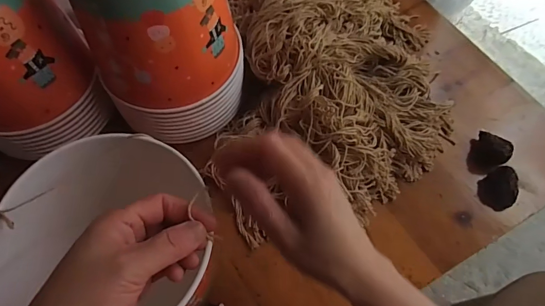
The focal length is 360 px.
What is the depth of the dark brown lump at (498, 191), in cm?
40.3
